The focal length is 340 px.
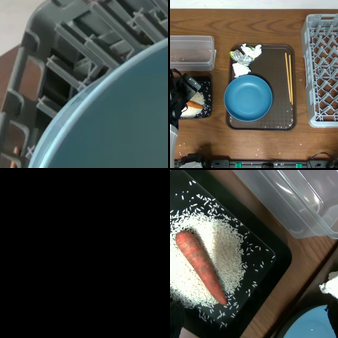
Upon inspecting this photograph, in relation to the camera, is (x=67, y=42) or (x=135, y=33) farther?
(x=67, y=42)

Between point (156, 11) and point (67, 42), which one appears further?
point (67, 42)

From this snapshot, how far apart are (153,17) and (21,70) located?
6.22 inches

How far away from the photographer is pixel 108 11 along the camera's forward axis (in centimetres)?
40.1

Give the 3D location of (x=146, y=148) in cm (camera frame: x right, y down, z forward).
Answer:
(2.2, 2.3, 12.8)

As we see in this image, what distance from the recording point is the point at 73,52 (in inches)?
18.43

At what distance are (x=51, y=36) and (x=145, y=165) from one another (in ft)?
1.13

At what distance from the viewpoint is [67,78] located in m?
0.38

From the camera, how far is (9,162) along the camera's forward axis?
35.1cm

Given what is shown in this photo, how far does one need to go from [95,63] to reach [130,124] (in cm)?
31.5

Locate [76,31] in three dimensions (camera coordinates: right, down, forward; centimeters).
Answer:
(-1.1, -6.9, 46.1)

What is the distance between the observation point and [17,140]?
36.5cm

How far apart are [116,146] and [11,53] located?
23.08 inches

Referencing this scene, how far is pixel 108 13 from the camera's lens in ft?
1.31

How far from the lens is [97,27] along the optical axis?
0.46 metres

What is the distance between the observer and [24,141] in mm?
363

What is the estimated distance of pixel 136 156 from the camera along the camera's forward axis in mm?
127

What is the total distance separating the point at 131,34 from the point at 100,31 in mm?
73

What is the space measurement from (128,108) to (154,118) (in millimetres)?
12

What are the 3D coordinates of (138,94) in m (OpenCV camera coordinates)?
(0.017, 0.004, 0.119)
